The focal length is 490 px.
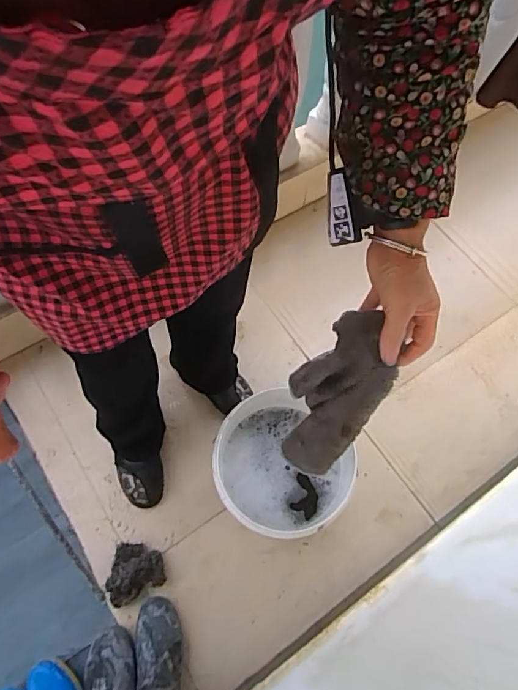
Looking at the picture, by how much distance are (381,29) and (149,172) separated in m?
0.20

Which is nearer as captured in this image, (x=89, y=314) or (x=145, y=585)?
(x=89, y=314)

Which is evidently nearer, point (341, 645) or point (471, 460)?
point (341, 645)

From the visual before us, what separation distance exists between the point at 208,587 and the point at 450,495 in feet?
1.94

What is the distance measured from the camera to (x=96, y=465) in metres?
1.15

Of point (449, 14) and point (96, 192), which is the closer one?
point (96, 192)

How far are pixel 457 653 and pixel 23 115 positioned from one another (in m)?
0.66

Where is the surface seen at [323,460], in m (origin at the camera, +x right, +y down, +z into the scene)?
(0.102, 0.182, 0.776)

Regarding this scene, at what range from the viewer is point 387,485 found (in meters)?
1.18

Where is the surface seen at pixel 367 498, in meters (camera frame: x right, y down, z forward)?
(0.256, 0.363, 1.171)

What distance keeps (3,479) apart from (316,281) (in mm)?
936

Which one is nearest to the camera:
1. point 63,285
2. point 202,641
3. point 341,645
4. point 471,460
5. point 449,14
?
point 449,14

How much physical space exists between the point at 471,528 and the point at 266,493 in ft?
1.30

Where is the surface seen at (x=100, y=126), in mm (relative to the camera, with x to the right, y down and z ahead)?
(-66, -91, 199)

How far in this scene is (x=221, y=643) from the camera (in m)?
1.01

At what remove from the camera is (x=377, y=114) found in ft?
1.19

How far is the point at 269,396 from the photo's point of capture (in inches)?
41.33

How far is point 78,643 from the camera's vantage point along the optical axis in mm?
1024

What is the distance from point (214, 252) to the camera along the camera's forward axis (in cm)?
54.4

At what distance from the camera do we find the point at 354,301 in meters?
1.34

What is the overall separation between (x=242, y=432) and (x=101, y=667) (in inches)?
19.80

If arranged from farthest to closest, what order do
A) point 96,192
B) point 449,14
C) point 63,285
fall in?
point 63,285, point 449,14, point 96,192

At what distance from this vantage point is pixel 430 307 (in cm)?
46.9
